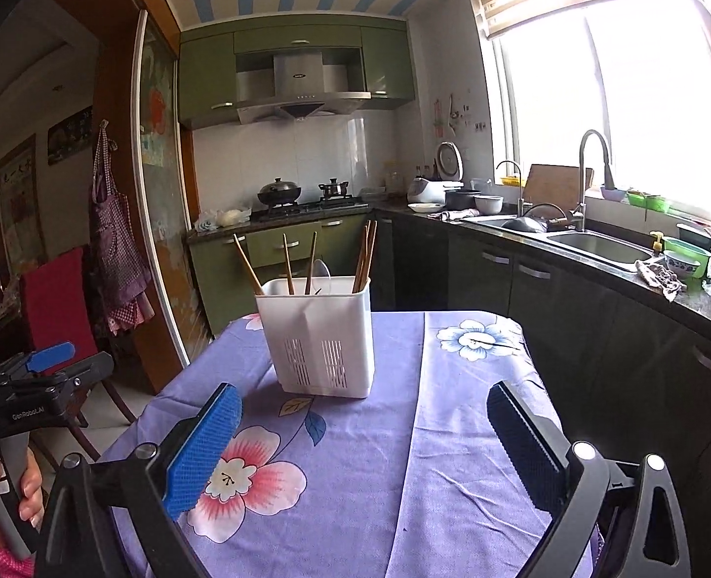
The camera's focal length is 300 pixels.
What's the camera depth reading for the point at (146, 145) (millimeters)?

About 1172 millimeters.

What's the camera depth reading for the point at (405, 377) (millimeters)?

About 440 millimeters.

What's the camera depth reading for the point at (359, 531) (millimeters)?

About 216 millimeters.

